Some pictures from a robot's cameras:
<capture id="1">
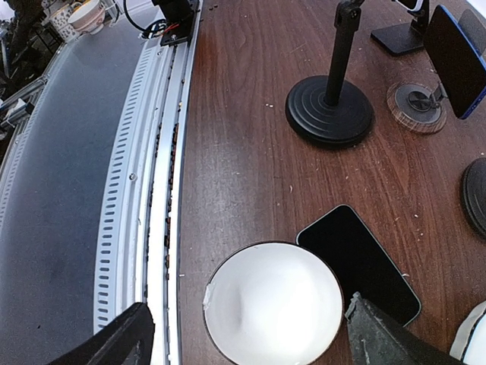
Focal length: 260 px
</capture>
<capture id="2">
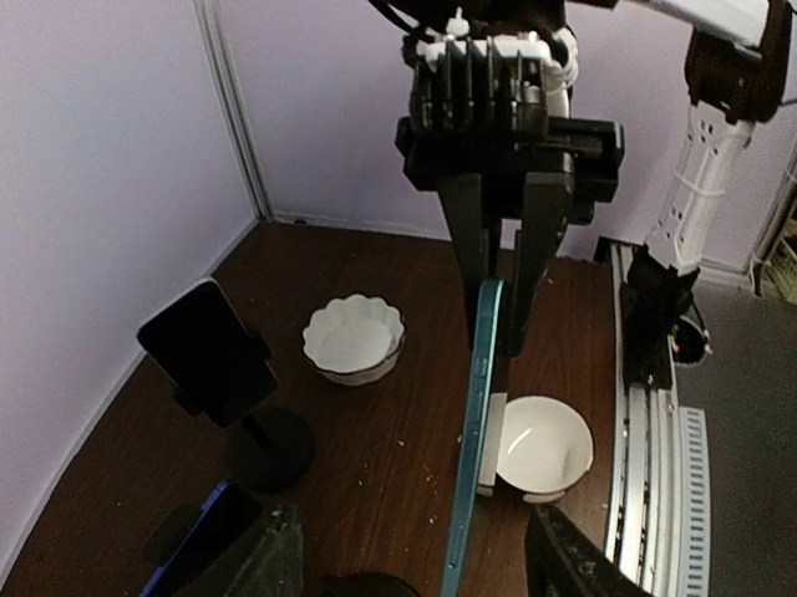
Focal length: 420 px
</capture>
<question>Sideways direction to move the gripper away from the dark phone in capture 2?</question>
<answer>right</answer>
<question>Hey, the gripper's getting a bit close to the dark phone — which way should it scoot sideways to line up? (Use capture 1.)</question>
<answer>right</answer>
